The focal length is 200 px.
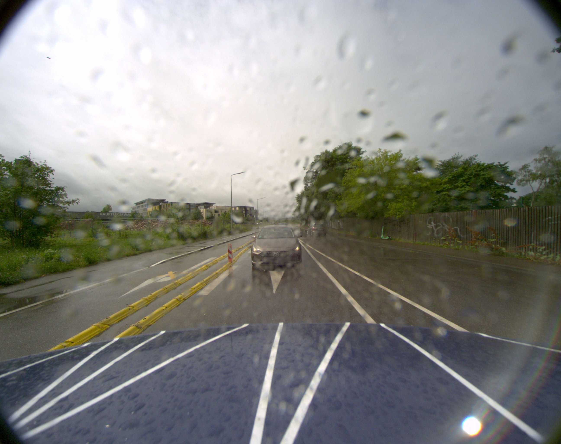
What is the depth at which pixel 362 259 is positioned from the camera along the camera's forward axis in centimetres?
904

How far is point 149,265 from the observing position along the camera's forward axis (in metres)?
7.90

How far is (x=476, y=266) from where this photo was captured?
7.56 metres

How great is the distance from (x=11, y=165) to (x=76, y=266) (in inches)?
387

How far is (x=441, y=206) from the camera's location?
4485 cm

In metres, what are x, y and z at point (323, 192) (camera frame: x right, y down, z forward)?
(6.12, -4.63, 29.04)

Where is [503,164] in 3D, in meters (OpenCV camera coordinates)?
(51.92, -13.88, 46.01)

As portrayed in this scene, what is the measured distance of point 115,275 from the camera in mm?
6772

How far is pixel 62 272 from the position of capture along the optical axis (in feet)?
21.3

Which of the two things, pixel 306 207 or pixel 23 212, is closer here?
pixel 23 212

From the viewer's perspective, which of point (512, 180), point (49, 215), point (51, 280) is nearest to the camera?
point (51, 280)

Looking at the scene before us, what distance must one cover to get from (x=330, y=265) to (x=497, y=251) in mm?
7257

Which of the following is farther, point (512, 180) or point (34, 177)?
point (512, 180)

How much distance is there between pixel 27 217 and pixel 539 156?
86.8m

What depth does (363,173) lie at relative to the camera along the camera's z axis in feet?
59.4

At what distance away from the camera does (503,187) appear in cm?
4910

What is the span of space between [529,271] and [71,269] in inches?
607

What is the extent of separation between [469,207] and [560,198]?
22.2 metres

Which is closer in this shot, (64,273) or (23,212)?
(64,273)

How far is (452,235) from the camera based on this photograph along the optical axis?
11.1m

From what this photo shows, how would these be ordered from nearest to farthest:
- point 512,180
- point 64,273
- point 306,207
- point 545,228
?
point 64,273 < point 545,228 < point 306,207 < point 512,180

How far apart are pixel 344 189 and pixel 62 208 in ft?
76.4

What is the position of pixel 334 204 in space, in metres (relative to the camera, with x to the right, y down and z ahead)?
(6.53, -2.39, 24.17)
